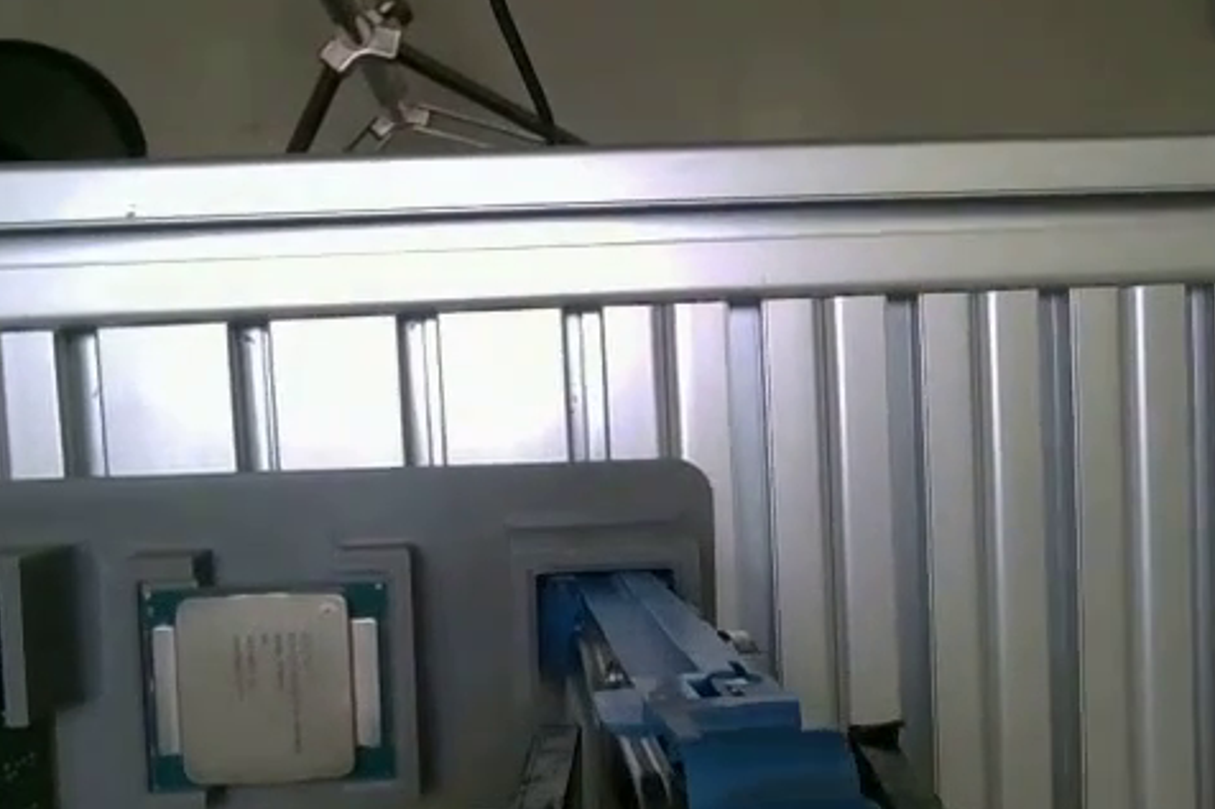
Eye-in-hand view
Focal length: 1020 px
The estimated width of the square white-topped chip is 38 millimetres.
